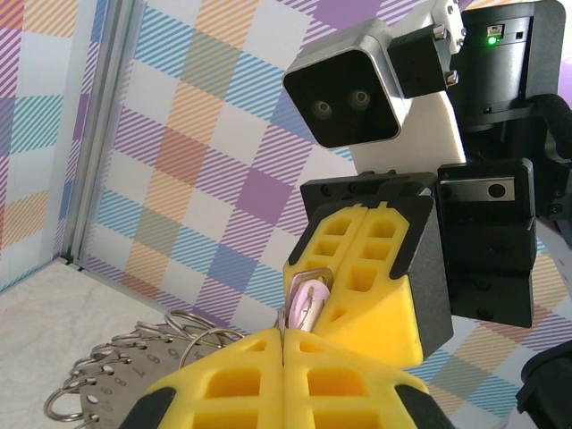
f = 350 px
> From the camera's point of view, is the spot at pixel x=443, y=14 more than 8 centimetres away? (yes/no)
Yes
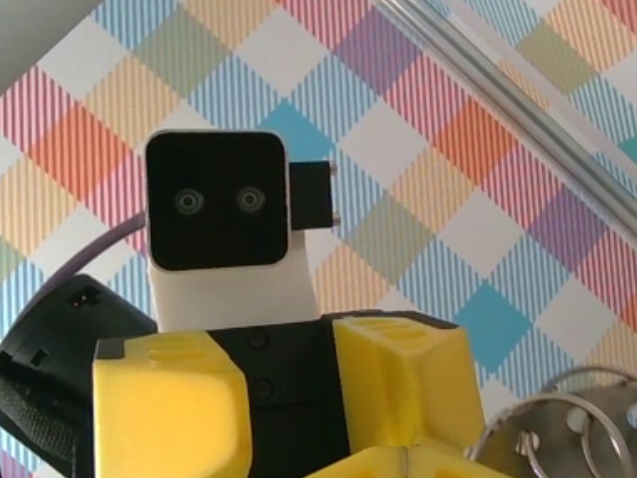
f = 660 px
> From the camera's point of view, is the spot at pixel x=86, y=383 more than 10 centimetres away? (yes/no)
Yes
